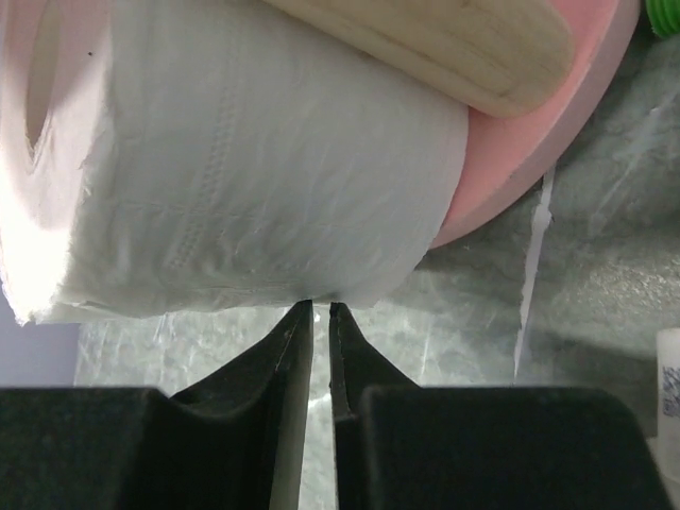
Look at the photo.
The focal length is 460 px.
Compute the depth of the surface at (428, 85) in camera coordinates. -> Roughly 4.7 in
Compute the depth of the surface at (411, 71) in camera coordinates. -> Roughly 4.0 in
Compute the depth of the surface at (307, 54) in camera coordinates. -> Roughly 3.5 in
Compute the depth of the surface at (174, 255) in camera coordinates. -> Roughly 3.6 in
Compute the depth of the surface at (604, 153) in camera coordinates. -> Roughly 5.4 in
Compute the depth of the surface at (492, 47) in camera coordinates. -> Roughly 3.9 in
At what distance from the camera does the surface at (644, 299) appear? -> Roughly 5.0 in
